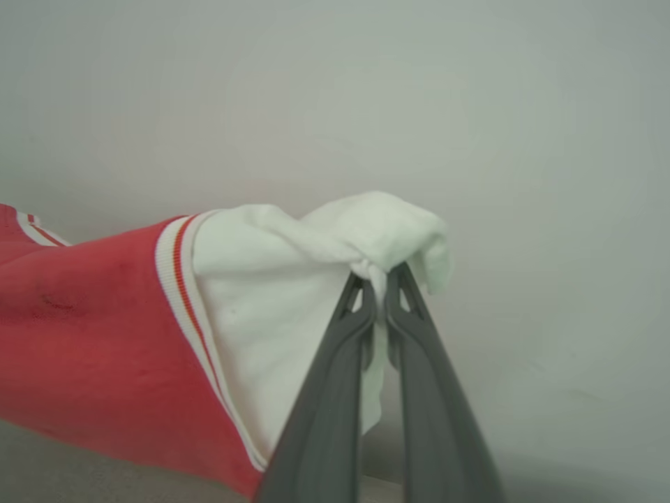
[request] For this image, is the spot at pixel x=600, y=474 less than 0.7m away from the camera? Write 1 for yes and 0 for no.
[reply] 1
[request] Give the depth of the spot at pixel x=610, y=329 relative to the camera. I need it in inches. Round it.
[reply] About 10in
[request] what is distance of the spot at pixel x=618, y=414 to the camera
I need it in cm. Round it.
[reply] About 32cm
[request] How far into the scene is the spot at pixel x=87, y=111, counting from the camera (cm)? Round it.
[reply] About 28cm
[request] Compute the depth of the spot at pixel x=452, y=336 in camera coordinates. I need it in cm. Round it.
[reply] About 32cm
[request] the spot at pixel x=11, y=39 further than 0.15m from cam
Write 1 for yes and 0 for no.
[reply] 1
